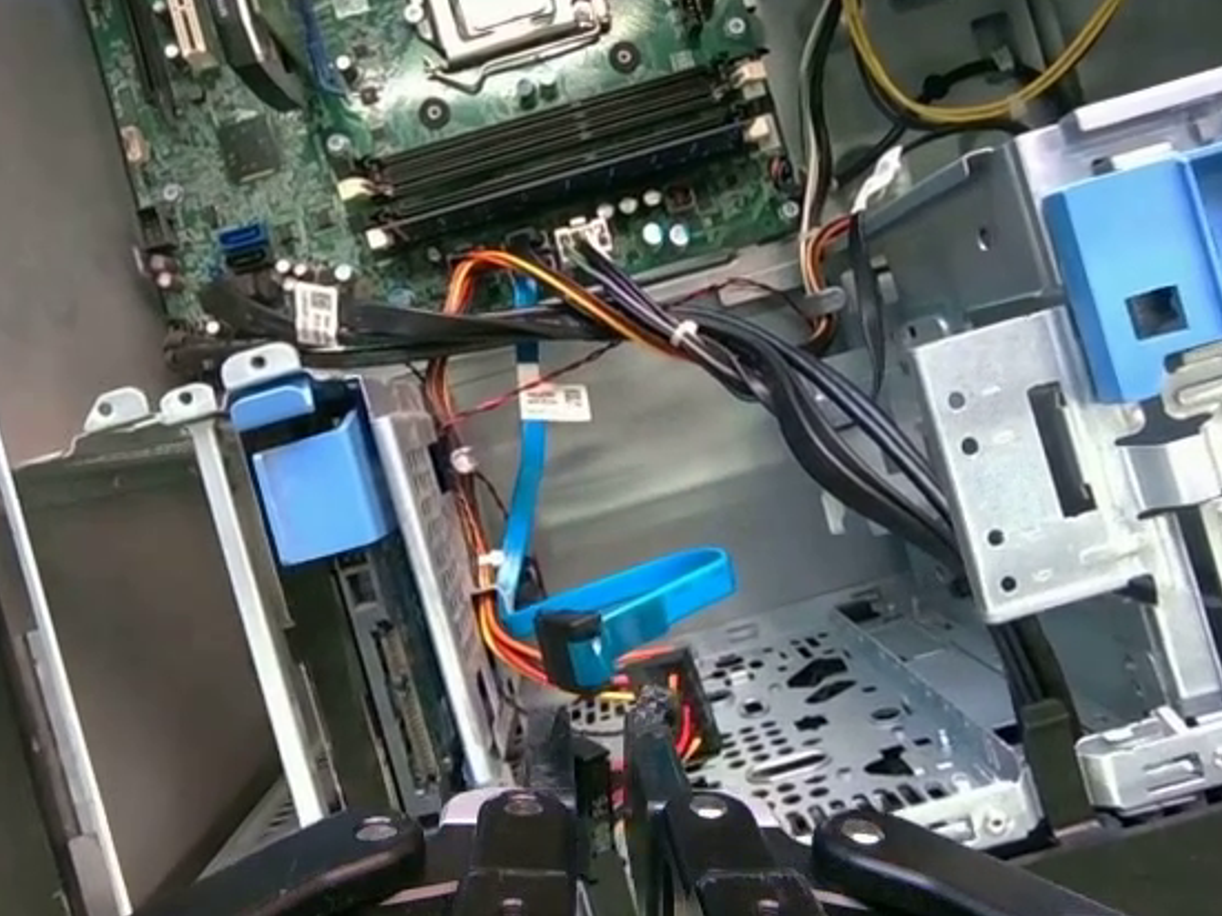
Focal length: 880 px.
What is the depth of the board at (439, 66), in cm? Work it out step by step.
Real size ≈ 24.7 cm
Endpoints: (114, 113), (753, 22)
Apparent size = √((753 − 114)² + (113 − 22)²) = 645 px
Depth = focal length × real size ÷ apparent size = 880 × 24.7 ÷ 645 = 33.7 cm
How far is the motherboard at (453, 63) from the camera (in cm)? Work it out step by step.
Real size ≈ 24.9 cm
Endpoints: (111, 95), (758, 35)
Apparent size = √((758 − 111)² + (95 − 35)²) = 650 px
Depth = focal length × real size ÷ apparent size = 880 × 24.9 ÷ 650 = 33.7 cm
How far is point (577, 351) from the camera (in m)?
0.297
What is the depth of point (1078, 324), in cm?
18.1
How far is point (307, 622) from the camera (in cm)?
19.8
